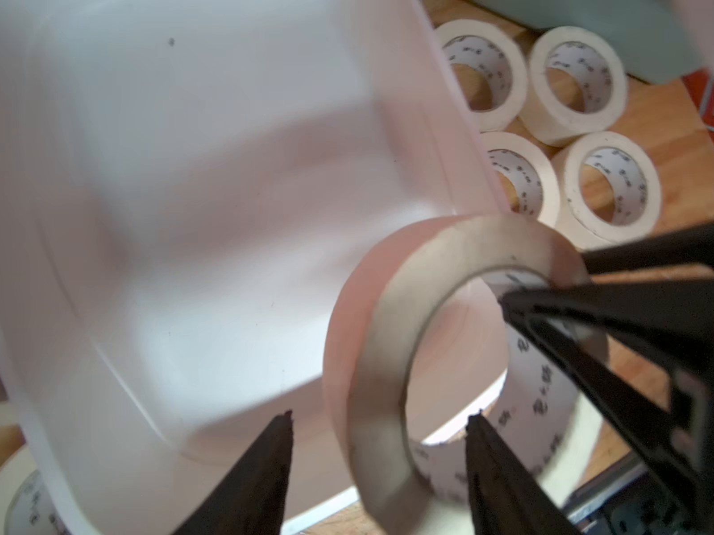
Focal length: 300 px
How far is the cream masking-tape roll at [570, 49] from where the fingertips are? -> About 16.4 in
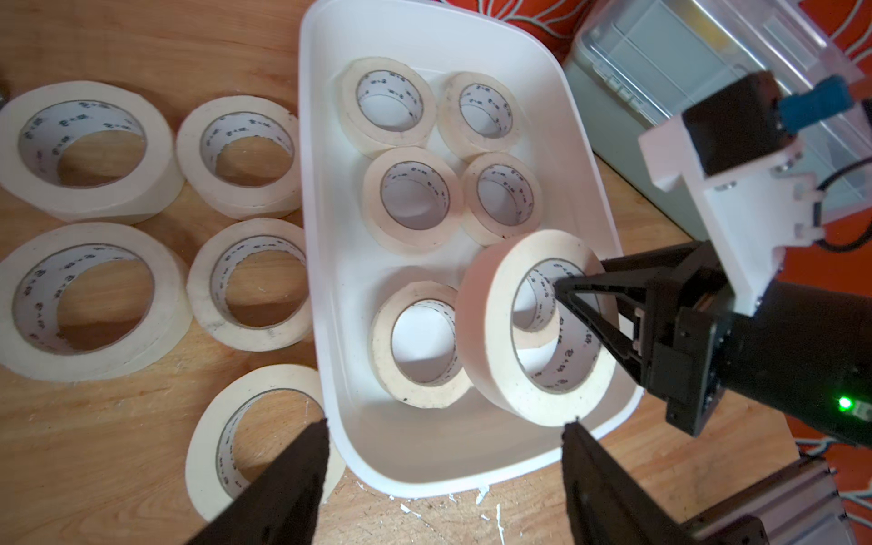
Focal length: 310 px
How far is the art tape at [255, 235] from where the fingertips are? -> About 10.3 in
